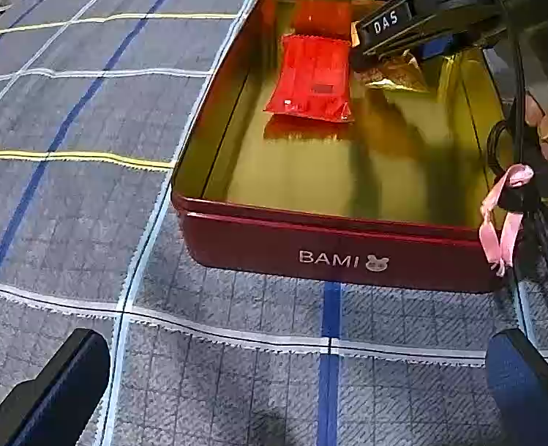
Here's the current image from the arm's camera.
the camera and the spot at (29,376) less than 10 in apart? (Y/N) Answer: Y
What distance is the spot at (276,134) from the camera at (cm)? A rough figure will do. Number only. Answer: 30
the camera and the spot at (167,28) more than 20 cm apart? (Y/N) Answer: Y
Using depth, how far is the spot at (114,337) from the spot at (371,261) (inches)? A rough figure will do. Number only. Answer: 5
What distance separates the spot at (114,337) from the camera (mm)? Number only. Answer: 212
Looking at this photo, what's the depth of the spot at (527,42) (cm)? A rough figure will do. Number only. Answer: 17
